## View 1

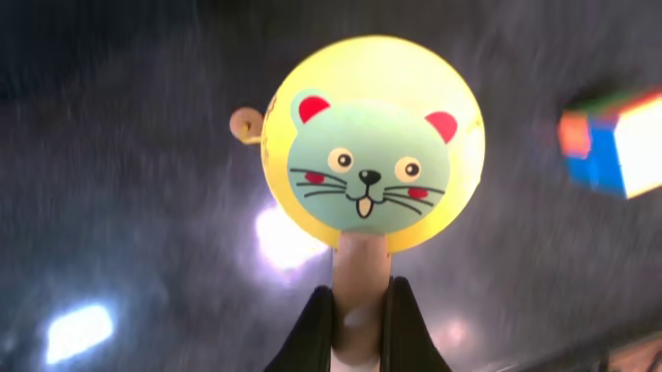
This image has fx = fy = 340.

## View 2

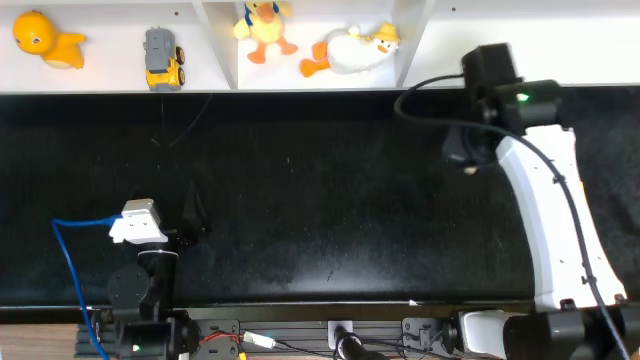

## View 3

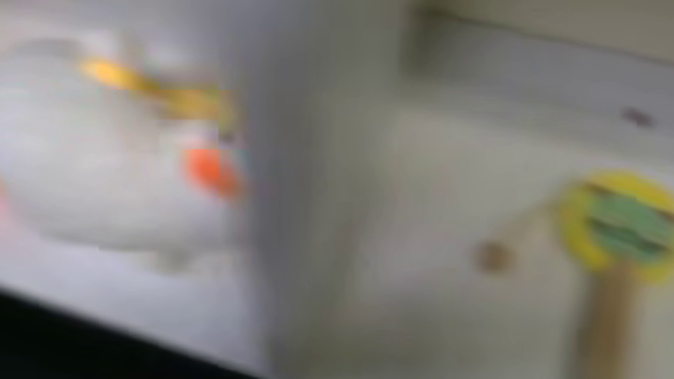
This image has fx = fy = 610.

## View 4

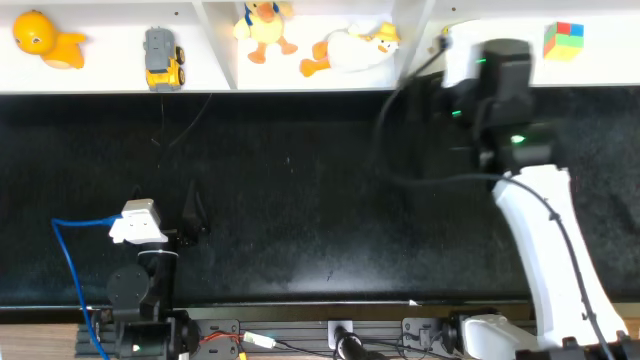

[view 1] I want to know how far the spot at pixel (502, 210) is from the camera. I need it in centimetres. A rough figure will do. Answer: 27
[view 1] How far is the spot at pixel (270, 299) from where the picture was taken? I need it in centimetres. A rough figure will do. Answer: 27
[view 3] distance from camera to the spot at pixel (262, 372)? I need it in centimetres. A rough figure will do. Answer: 23
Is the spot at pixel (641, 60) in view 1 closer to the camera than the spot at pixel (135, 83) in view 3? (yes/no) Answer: No.
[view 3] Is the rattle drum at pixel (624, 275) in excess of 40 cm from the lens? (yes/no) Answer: No.
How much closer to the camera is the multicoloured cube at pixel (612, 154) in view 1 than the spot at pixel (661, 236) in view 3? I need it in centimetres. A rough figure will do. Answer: 5
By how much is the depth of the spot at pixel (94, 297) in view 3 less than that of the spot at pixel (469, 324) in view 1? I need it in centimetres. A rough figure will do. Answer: 5
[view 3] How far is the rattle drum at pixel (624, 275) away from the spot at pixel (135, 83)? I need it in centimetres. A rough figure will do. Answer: 21
